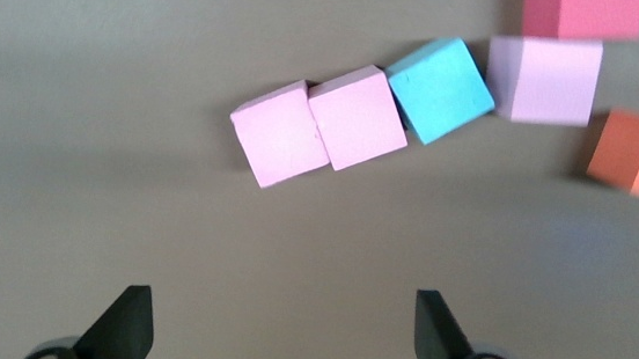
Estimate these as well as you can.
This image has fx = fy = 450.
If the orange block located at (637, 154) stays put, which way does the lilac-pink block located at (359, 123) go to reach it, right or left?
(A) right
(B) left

A

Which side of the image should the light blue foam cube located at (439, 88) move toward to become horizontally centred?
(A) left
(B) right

A

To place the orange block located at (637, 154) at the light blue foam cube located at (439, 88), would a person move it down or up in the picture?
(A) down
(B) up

B

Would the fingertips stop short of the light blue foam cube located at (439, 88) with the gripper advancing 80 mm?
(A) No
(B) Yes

B

